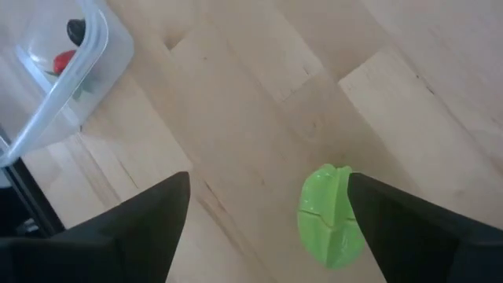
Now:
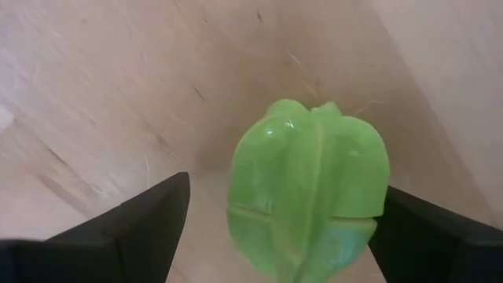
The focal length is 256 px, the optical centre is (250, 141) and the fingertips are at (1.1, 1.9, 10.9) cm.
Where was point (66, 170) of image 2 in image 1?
[213, 197]
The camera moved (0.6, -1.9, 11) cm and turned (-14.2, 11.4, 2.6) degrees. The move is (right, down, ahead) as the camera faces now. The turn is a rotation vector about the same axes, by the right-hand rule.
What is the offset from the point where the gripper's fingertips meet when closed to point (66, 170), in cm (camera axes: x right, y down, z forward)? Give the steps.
In image 1: (213, 197)
Lens distortion: small
Corrected for the turn = (213, 197) rotated by (14.2, -11.4, -2.6) degrees = (161, 136)
Parallax in x = 161 - 66 = 95 px
Pixels from centre = 161 - 250 = -89 px
Depth = (focal length * move right - pixels from centre * move ahead) / parallax = (256 * 0.6 - (-89) * 11) / 95 = (153.6 - (-979)) / 95 = 1132.6 / 95 = 11.9 cm
Right of the camera: about -8.7 cm
Down from the camera: about 1.4 cm
From the fingertips = (right, down, depth) - fingertips = (-8.7, 1.4, 11.9) - (1.1, 1.9, 10.9) = (-9.8, -0.5, 1.0) cm
Between the fingers? no
